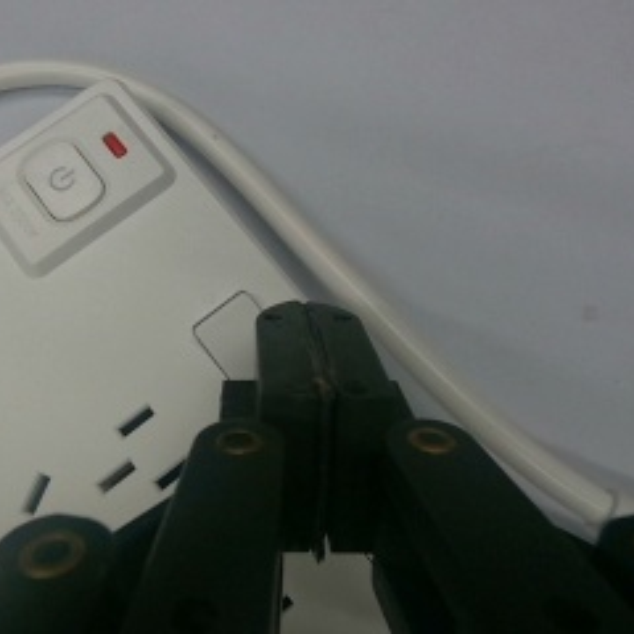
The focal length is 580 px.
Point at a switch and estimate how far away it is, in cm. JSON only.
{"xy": [62, 178], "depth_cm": 12.4}
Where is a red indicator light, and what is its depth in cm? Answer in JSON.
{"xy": [114, 146], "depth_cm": 12.6}
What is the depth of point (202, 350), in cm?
11.6
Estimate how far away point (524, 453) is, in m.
0.115
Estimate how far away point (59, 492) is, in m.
0.110
